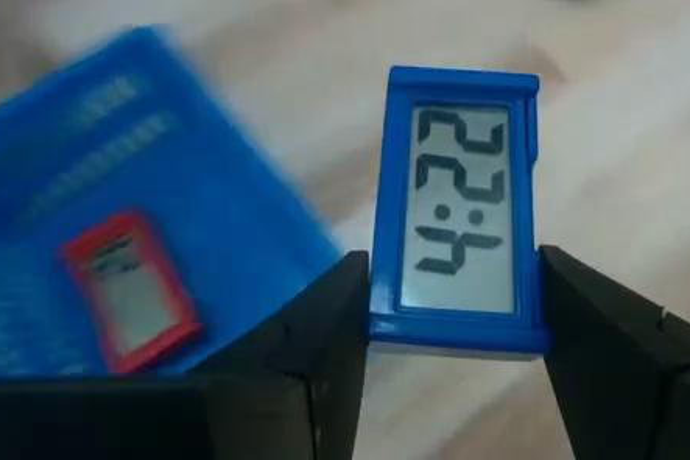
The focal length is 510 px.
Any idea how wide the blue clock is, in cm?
About 3.3 cm

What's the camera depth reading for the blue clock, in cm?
About 10.1 cm

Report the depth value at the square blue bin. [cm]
About 22.2 cm

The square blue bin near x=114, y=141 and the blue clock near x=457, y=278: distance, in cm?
About 18.9 cm

